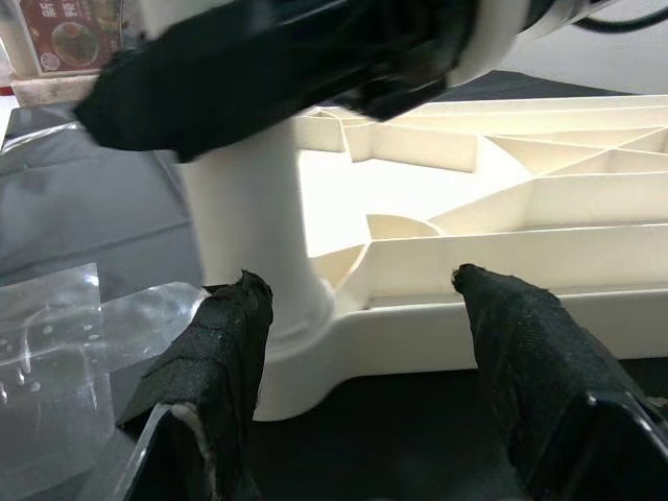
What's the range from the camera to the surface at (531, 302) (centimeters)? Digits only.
7.5
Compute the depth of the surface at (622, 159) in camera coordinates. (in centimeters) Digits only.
25.6
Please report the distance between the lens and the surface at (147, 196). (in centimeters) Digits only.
35.0
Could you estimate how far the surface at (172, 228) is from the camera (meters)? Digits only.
0.303
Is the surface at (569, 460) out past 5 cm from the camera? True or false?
True.
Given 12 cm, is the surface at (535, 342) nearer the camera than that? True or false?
True.
